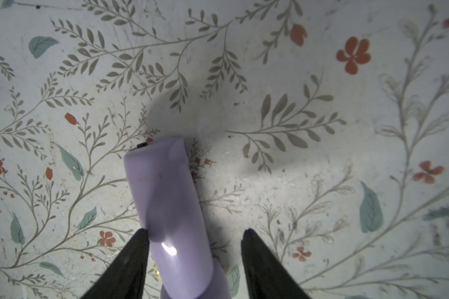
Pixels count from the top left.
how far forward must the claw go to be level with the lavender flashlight 1.6 centimeters
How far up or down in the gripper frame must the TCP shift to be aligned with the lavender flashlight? 2.4 centimeters up
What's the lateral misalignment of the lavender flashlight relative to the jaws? 2.2 centimeters left
